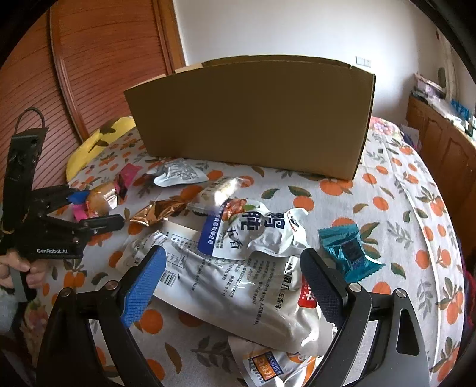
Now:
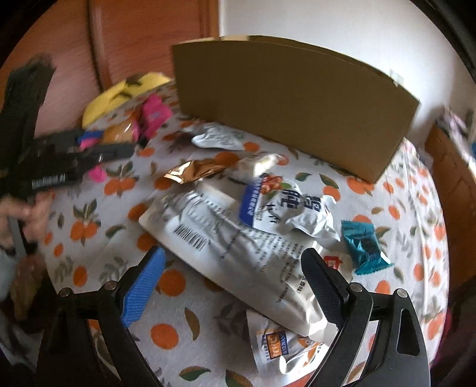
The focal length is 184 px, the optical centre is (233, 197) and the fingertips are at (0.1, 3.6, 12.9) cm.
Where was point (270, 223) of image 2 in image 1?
[232, 249]
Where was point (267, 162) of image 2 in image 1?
[227, 187]
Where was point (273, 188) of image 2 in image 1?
[235, 213]
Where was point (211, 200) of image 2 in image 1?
[176, 236]
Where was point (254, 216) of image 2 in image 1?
[215, 245]
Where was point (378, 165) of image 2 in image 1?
[350, 160]
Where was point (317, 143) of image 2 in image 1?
[282, 154]
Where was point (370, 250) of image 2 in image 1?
[352, 256]
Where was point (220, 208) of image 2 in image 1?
[183, 242]
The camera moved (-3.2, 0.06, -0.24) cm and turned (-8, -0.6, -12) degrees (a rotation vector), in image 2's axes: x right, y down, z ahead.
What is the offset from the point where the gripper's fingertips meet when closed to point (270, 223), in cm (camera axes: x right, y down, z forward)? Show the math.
Match in image 1: (232, 249)
Lens distortion: small
Without the rotation = (232, 249) rotated by (8, 0.6, 12) degrees = (226, 221)
Disparity in x = 226 - 270 = -44 px
Pixels from centre = 226 - 233 = -7 px
Depth = (focal length × move right - pixels from centre × move ahead) / disparity = (184 × (-3.2) - (-7) × (-0.24)) / (-44) = (-588.8 - 1.68) / (-44) = -590.48 / (-44) = 13.4 cm
Right of the camera = (x - centre x) × depth / focal length = (270 - 233) × 13.4 / 184 = 2.7 cm
Down from the camera = (y - centre y) × depth / focal length = (223 - 197) × 13.4 / 184 = 1.9 cm
Offset = (right, down, depth) - fingertips = (2.7, 1.9, 13.4) - (0.1, 3.6, 12.9) = (2.6, -1.7, 0.5) cm
Between the fingers? maybe
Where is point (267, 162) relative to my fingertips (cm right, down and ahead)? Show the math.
Match in image 1: (227, 187)
Lens distortion: small
Without the rotation = (227, 187) rotated by (8, 0.6, 12) degrees = (234, 160)
Disparity in x = 234 - 267 = -33 px
Pixels from centre = 234 - 233 = 1 px
Depth = (focal length × move right - pixels from centre × move ahead) / disparity = (184 × (-3.2) - 1 × (-0.24)) / (-33) = (-588.8 - (-0.24)) / (-33) = -588.56 / (-33) = 17.8 cm
Right of the camera = (x - centre x) × depth / focal length = (267 - 233) × 17.8 / 184 = 3.3 cm
Down from the camera = (y - centre y) × depth / focal length = (162 - 197) × 17.8 / 184 = -3.4 cm
Offset = (right, down, depth) - fingertips = (3.3, -3.4, 17.8) - (0.1, 3.6, 12.9) = (3.2, -7.0, 4.9) cm
Between the fingers? no
